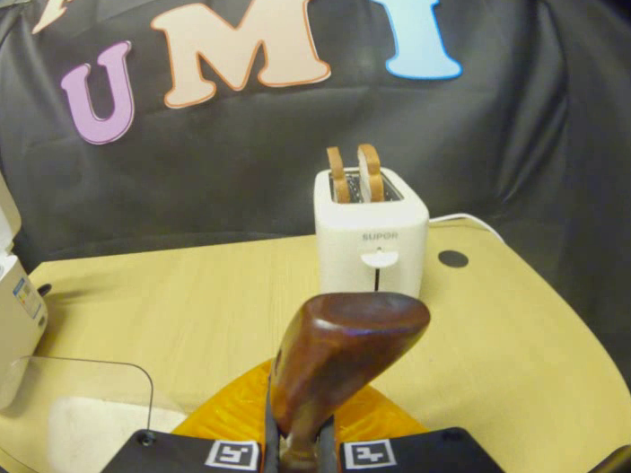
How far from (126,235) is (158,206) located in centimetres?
17.6

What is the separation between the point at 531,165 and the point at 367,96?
0.509 m

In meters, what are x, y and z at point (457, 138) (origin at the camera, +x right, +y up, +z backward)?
(0.346, 0.270, -0.607)

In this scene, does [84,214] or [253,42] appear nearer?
[253,42]

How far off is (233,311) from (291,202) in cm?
37.3

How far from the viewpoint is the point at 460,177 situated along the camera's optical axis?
65.9 cm

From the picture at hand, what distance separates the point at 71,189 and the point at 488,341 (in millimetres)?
1082

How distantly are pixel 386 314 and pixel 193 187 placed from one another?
714 millimetres

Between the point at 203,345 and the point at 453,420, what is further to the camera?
the point at 203,345

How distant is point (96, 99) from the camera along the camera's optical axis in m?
0.534

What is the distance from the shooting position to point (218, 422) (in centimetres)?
8.0

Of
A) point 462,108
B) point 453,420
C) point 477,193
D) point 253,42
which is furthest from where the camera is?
point 477,193

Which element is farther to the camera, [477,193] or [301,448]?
[477,193]

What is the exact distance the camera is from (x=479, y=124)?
1.904 ft

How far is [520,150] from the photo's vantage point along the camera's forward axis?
601mm

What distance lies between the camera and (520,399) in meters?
0.221

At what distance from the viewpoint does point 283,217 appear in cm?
73.1

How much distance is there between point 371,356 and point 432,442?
0.046 metres

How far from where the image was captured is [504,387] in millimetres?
245

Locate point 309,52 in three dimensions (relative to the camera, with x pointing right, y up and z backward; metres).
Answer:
(-0.007, 0.461, -0.518)

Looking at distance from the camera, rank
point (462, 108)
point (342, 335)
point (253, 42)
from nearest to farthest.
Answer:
point (342, 335) → point (253, 42) → point (462, 108)

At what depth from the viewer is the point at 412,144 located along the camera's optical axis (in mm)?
626

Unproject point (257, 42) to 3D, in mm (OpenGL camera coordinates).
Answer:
(-121, 490, -496)
